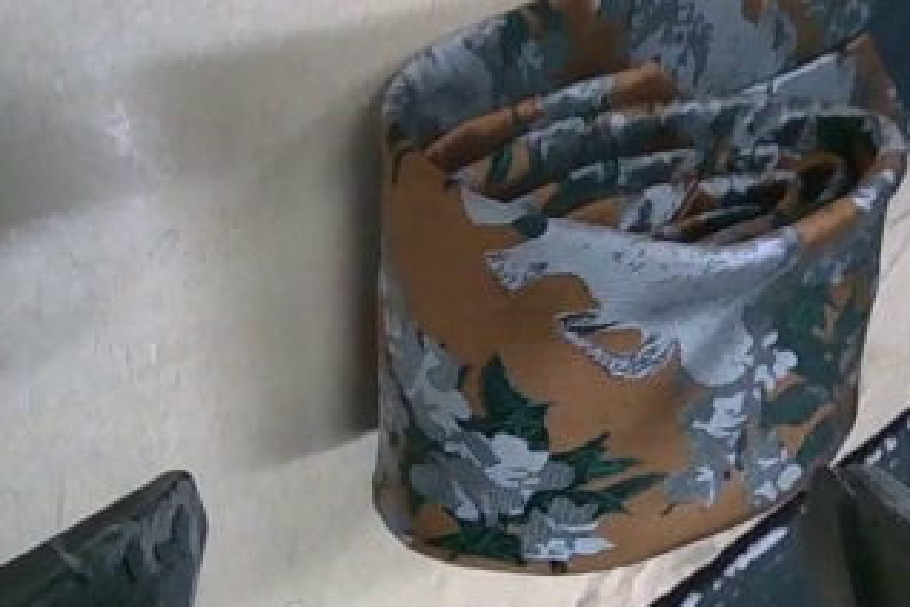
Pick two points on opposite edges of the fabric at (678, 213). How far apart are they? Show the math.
Actual size ≈ 7.9 cm
Edges: (385, 209), (883, 216)
Apparent size = √((883 − 385)² + (216 − 209)²) = 498 px
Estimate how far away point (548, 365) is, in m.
0.178
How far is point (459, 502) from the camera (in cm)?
18.9
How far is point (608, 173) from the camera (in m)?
0.213
